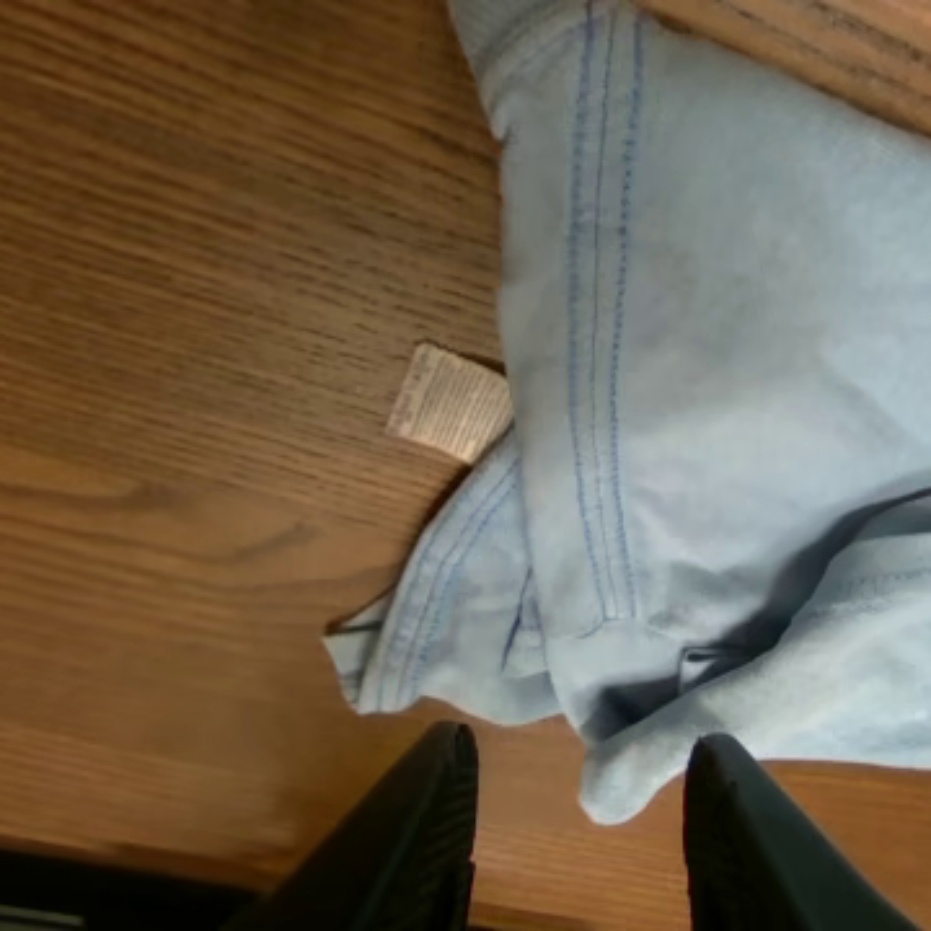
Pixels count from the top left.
From the fingertips, the distance to the tan label at x=456, y=412 comes to 5 in.
